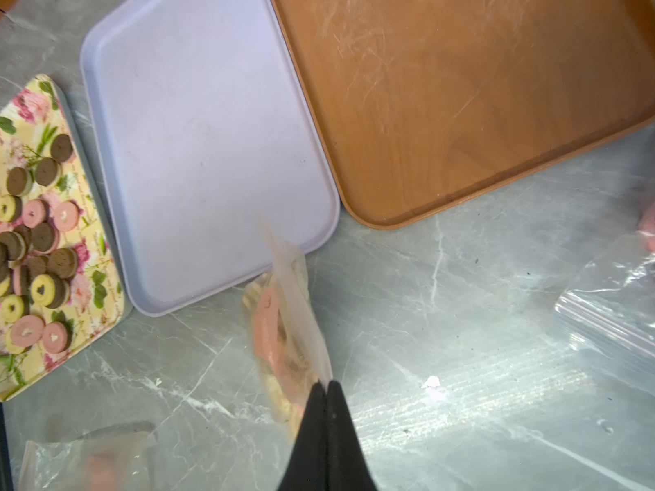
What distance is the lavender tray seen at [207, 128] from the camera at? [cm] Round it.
26 cm
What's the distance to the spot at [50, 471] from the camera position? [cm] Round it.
29 cm
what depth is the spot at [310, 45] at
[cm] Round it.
24 cm
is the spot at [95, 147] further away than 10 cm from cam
yep
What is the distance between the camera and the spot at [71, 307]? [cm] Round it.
29 cm
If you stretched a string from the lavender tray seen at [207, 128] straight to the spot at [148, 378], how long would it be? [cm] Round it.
23 cm
